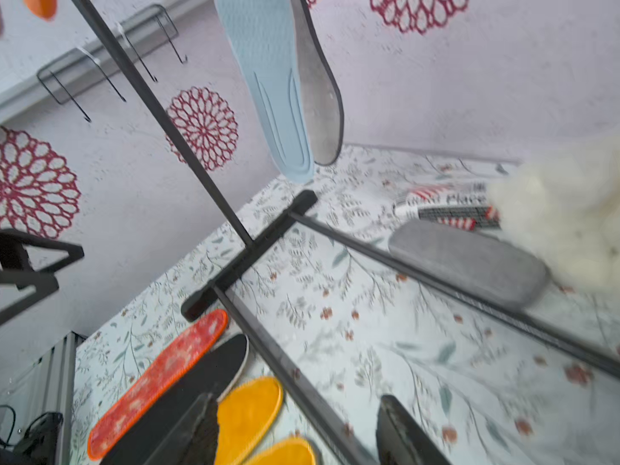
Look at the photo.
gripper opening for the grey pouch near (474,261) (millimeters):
60
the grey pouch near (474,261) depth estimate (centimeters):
29
